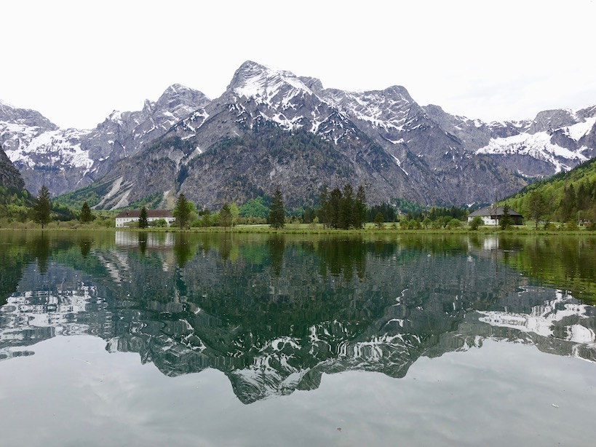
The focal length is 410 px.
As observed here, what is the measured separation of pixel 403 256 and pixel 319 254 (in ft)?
40.8

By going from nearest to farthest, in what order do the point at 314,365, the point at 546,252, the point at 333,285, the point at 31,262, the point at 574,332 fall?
the point at 314,365 < the point at 574,332 < the point at 333,285 < the point at 31,262 < the point at 546,252

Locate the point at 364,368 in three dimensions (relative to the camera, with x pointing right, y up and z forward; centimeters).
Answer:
(256, -556, 1588)

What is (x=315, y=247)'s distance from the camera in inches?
3076

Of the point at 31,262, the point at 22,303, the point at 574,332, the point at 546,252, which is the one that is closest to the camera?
the point at 574,332

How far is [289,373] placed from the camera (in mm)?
15352

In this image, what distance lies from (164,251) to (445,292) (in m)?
48.2

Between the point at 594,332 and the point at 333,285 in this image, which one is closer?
the point at 594,332

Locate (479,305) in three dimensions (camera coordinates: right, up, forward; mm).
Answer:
(11813, -5316, 26922)

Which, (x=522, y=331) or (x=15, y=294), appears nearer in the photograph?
(x=522, y=331)

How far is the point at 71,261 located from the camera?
163 ft

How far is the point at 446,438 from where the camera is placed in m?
10.8

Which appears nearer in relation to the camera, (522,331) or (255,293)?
(522,331)

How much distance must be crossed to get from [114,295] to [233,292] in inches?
326

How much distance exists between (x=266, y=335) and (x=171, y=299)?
10626mm

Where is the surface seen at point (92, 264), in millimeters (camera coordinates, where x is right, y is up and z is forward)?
(-23346, -4661, 47000)

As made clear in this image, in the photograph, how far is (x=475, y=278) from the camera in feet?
126

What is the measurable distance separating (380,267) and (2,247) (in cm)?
6187

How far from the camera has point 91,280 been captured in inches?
1398

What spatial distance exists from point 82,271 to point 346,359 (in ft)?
110

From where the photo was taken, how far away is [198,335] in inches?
782

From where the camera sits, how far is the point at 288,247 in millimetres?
78125

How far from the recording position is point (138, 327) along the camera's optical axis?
69.2 feet
